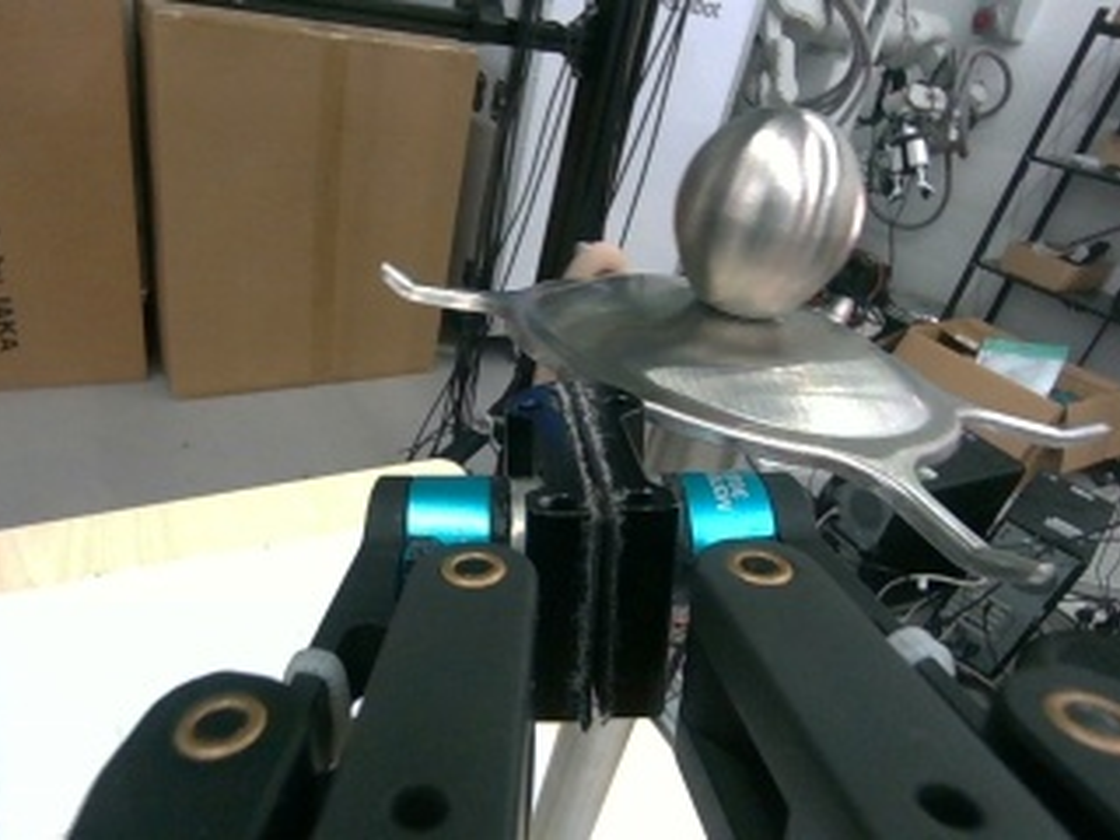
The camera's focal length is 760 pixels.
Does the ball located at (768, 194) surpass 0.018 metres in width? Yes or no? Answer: Yes
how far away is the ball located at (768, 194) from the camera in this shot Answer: Roughly 12.6 centimetres
